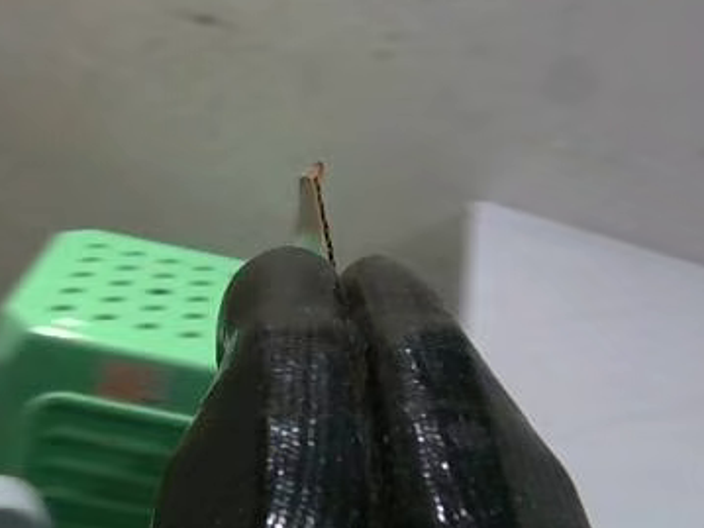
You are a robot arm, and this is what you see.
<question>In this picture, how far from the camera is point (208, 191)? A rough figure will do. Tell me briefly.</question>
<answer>Estimated at 978mm.</answer>
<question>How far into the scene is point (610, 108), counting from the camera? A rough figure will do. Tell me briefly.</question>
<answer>Depth: 906mm.</answer>
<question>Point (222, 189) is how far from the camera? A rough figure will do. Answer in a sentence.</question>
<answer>I'd say 975mm.</answer>
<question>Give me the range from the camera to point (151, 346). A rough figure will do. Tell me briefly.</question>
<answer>Approximately 709mm.</answer>
